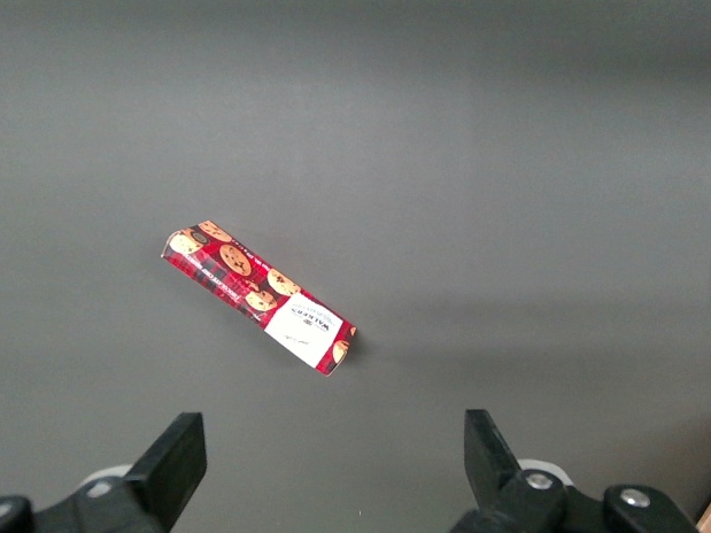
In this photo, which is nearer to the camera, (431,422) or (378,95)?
(378,95)

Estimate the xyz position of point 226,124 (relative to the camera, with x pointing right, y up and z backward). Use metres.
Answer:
(-0.151, 0.167, -0.527)

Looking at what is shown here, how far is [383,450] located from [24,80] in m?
0.629

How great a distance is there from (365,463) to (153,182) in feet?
1.487

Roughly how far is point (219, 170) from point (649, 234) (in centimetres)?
52.8

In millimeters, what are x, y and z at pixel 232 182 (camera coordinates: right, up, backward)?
(-147, 101, -537)

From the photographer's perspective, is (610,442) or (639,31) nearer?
(639,31)

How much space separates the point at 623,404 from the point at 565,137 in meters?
0.355

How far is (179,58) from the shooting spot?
1.689 ft

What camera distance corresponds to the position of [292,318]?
19.60 inches

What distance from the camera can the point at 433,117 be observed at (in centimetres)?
51.9

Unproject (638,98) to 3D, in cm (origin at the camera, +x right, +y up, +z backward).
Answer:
(32.8, 19.6, -51.0)

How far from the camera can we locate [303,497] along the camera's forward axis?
2.006ft

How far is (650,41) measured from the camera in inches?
19.63

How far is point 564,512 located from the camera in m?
0.093

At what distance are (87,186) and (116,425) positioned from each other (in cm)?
31.2

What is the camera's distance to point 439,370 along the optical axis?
0.573 meters

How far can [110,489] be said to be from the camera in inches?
3.82

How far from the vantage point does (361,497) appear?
610 millimetres

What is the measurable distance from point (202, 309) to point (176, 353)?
68 millimetres
